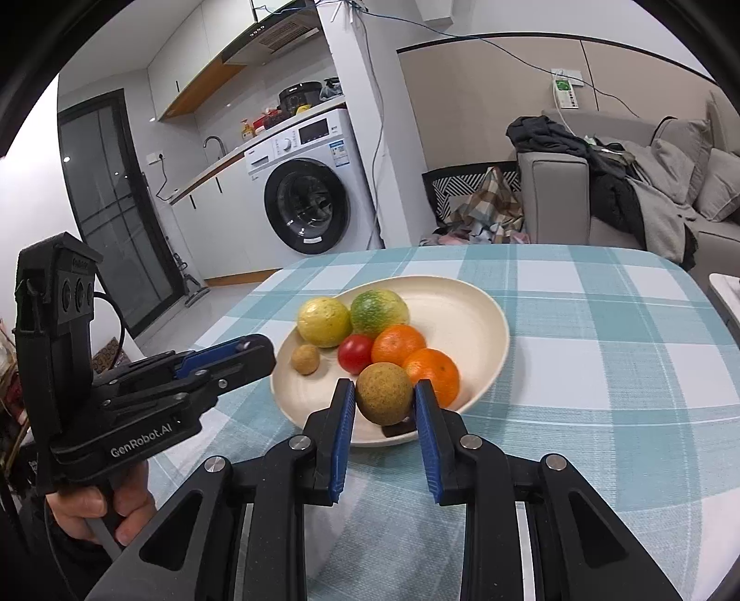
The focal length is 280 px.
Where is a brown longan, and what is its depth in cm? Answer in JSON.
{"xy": [384, 400], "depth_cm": 11.6}
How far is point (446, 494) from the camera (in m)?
0.064
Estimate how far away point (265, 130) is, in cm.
130.4
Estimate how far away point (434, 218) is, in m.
1.607
